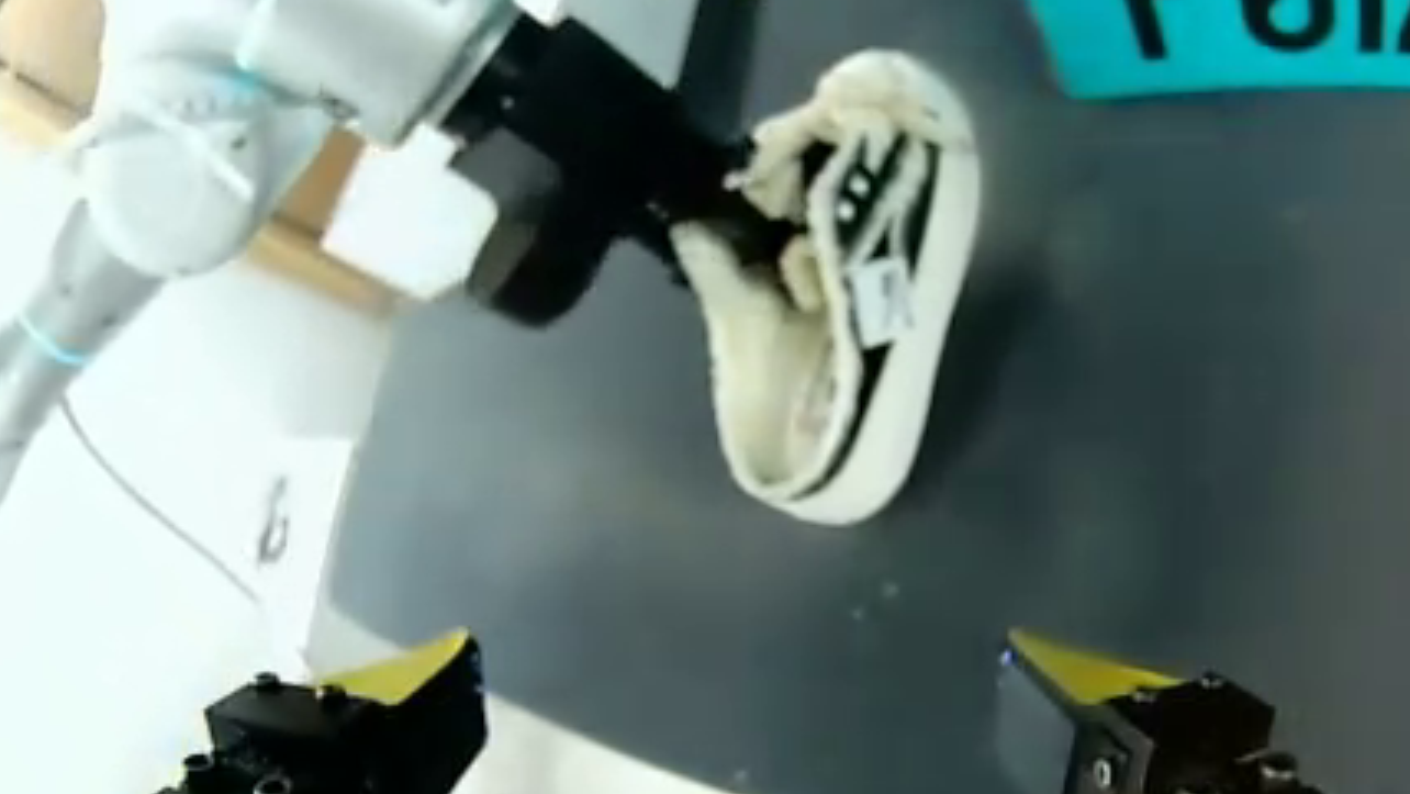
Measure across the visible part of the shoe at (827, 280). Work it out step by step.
Physical span ~ 12.6 cm
Opposite edges: (674, 240), (951, 314)
Apparent span = sqrt((951 - 674)**2 + (314 - 240)**2) = 287 px
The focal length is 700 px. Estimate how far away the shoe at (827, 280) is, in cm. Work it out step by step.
Distance from the camera = focal length * physical span / apparent span = 700 * 12.6 / 287 = 30.7 cm
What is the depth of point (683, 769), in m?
0.32
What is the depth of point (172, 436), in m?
1.10
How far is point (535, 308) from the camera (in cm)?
25.4
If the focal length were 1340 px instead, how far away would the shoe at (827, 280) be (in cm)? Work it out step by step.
Distance from the camera = focal length * physical span / apparent span = 1340 * 12.6 / 287 = 58.8 cm
